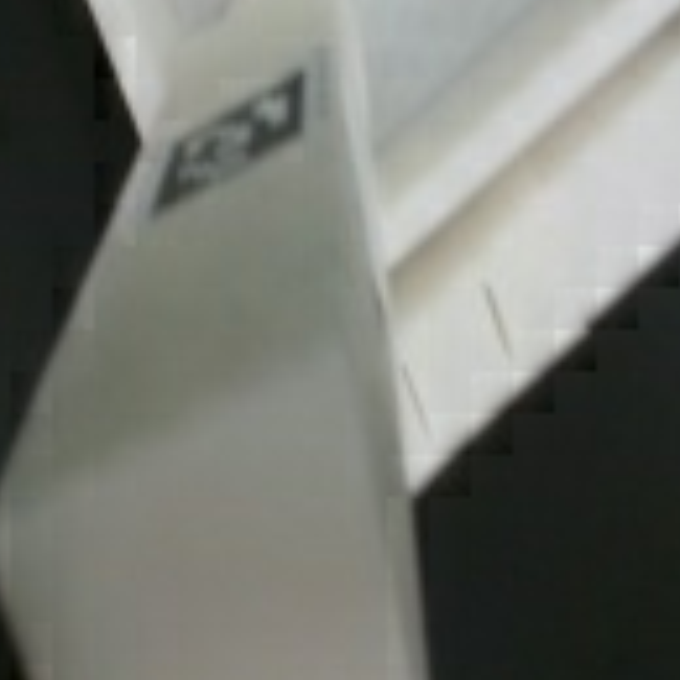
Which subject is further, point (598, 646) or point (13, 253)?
point (598, 646)

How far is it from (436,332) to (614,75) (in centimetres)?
4.6

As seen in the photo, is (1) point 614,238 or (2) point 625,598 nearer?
(1) point 614,238

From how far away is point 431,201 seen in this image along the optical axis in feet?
0.555

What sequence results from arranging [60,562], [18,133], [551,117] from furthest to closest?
1. [18,133]
2. [551,117]
3. [60,562]

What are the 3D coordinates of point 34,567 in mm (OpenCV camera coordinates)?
(-25, 10, 70)

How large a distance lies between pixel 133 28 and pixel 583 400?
120 millimetres

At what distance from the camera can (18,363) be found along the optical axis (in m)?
0.205

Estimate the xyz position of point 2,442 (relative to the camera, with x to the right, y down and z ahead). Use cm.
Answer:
(-8.4, 1.4, 21.0)

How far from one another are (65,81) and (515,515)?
126 mm

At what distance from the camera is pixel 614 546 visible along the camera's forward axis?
0.714 ft

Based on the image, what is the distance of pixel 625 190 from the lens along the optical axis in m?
0.165

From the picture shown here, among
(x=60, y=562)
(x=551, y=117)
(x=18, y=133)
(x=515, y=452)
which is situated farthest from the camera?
(x=515, y=452)

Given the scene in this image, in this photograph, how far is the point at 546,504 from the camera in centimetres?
21.5

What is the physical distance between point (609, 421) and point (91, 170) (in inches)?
5.18

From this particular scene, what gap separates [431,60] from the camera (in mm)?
186

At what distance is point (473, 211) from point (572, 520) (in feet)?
0.236

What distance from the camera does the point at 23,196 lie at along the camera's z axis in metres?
0.194

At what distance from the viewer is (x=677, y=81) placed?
0.160 metres

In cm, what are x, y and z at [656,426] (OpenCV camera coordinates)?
(8.0, 1.2, 20.9)

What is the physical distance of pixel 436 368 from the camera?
6.88 inches

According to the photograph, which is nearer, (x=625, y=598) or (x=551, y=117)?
(x=551, y=117)

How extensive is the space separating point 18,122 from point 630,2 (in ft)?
0.442
